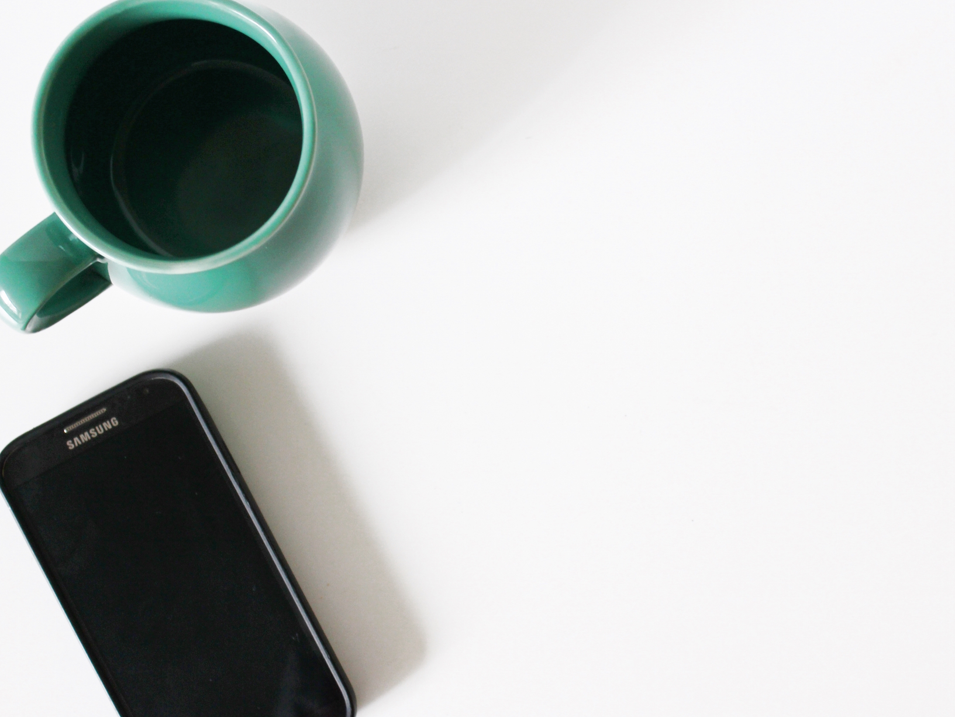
What's the minimum gripper opening that fits around the mug rim?
Answer: 78 millimetres
In this picture, how far from the camera is the green ceramic mug?
Answer: 373 millimetres
Order the mug rim and the black smartphone by distance to the camera: which is closest?
Answer: The mug rim
